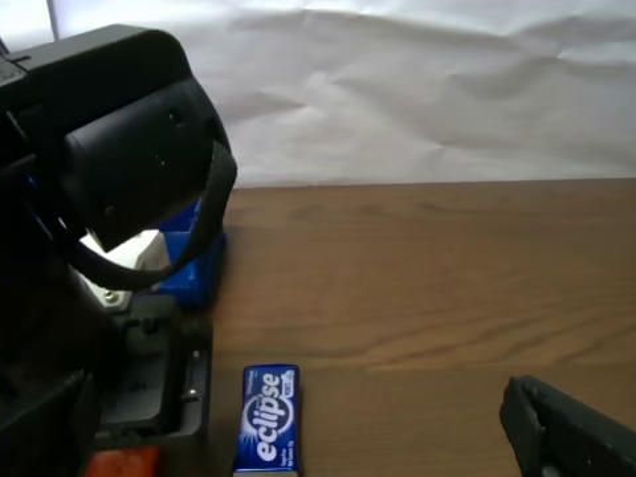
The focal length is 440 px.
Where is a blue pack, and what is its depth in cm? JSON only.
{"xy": [268, 449], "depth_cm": 24.3}
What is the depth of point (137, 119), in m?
0.135
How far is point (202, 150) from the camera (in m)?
0.148
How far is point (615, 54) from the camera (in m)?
0.519
